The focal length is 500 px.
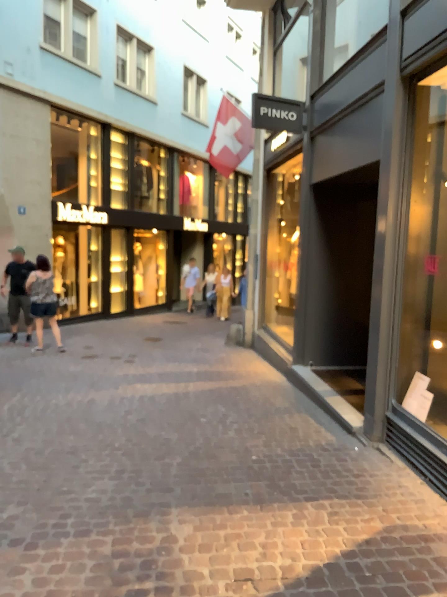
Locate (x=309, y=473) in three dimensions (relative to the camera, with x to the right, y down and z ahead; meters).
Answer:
(0.58, 1.20, 3.34)

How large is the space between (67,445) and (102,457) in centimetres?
40

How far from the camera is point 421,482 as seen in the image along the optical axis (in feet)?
10.6

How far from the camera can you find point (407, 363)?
398 centimetres

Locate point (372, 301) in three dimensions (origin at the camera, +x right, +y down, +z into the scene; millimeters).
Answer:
(1211, 72, 4059)

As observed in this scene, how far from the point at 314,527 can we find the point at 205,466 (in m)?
1.04

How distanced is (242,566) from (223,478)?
1006mm

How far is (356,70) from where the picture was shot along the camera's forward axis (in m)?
4.70

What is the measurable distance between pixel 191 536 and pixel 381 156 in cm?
303

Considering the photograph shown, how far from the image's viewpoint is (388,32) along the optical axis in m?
3.80

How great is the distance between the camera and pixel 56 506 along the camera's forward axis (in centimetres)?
284

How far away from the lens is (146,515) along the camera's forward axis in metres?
2.73

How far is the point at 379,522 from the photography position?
8.77 feet

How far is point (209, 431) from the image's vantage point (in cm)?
423

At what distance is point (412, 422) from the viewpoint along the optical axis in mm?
3605

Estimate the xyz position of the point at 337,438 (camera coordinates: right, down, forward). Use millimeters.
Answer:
(929, 1181, 4059)

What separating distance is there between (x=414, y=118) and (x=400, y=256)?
1029 millimetres
